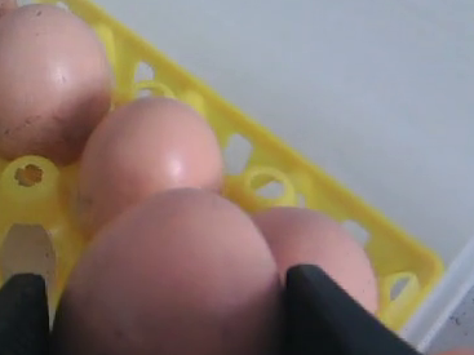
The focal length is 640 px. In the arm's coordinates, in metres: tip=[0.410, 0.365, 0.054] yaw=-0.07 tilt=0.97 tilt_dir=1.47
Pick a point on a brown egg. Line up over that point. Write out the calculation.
Brown egg: pixel (164, 301)
Spot straight below the gripper: (164, 319)
Error right in the picture ~ -0.002 m
Error up in the picture ~ -0.005 m, ignoring height (the point only appears above the landing spot because of the viewpoint)
Picture right, in the arm's axes = (cos(yaw), sin(yaw)) = (cos(-0.07), sin(-0.07)) = (0.998, -0.070)
Picture up, in the arm's axes = (-sin(yaw), cos(yaw)) = (0.070, 0.998)
Move = error right * picture right + error up * picture up = -0.002 * (0.998, -0.070) + (-0.005) * (0.070, 0.998) = (-0.002, -0.005) m
Target = tip + move = (0.410, 0.365) + (-0.002, -0.005) = (0.408, 0.360) m
Distance to move = sqrt((-0.002)**2 + (-0.005)**2) = 0.005 m
Lined up already (within 0.02 m)? 0.005 < 0.02, so yes
